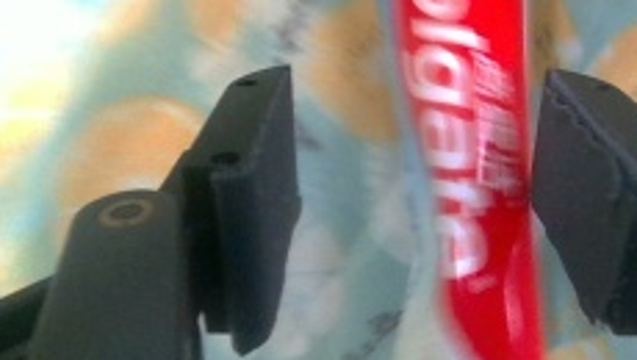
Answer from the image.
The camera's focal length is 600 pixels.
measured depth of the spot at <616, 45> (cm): 14.4
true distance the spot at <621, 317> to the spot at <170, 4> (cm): 14.3
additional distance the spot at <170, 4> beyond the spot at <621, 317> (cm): 8.9
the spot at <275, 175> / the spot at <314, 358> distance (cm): 6.9
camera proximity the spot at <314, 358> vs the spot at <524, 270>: spot at <524, 270>
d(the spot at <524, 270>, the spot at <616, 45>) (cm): 6.6
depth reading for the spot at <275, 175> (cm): 9.9
